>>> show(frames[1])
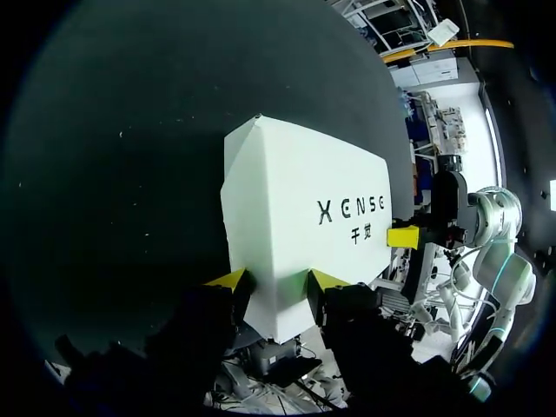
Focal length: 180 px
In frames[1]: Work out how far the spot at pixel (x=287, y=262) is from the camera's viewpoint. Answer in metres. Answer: ~0.101 m.
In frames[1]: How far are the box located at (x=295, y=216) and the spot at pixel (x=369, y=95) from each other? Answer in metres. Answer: ~0.345 m.
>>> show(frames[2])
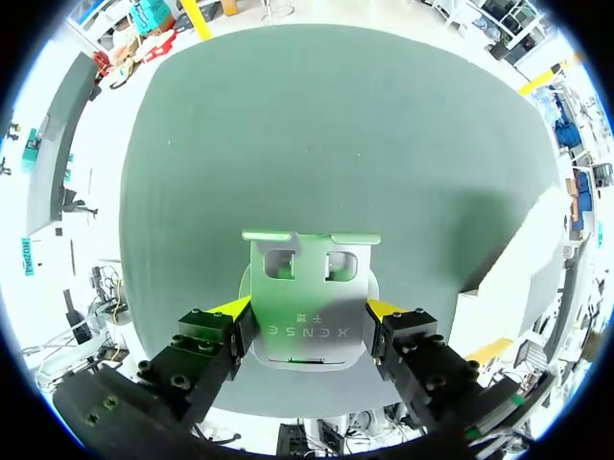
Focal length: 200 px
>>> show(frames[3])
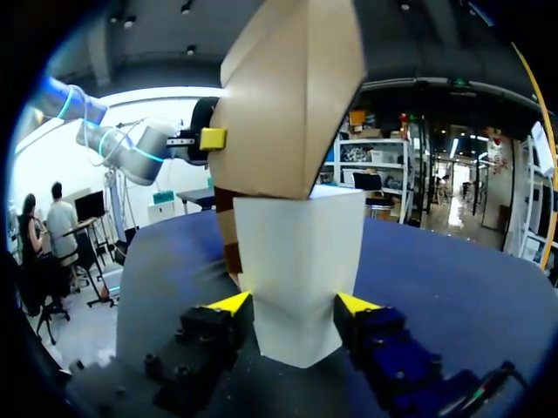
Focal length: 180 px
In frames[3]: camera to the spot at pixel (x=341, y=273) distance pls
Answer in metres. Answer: ~0.105 m.
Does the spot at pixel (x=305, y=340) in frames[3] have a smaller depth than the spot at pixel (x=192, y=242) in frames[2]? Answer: Yes.
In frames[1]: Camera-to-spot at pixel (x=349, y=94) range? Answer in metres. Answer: ~0.238 m.
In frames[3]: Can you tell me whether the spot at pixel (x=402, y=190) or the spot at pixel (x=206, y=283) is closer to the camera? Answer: The spot at pixel (x=206, y=283).
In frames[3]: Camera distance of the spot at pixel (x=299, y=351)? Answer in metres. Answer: ~0.106 m.
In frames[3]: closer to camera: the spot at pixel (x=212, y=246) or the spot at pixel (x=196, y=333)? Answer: The spot at pixel (x=196, y=333).
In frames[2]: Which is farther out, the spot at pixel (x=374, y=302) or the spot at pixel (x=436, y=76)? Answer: The spot at pixel (x=436, y=76).
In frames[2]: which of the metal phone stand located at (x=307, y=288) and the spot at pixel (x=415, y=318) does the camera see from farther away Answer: The metal phone stand located at (x=307, y=288).
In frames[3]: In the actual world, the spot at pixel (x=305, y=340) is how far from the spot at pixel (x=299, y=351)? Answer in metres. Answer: ~0.018 m.
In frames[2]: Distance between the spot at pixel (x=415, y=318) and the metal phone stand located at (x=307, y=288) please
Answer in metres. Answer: ~0.053 m.
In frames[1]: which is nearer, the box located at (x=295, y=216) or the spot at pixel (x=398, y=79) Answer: The box located at (x=295, y=216).
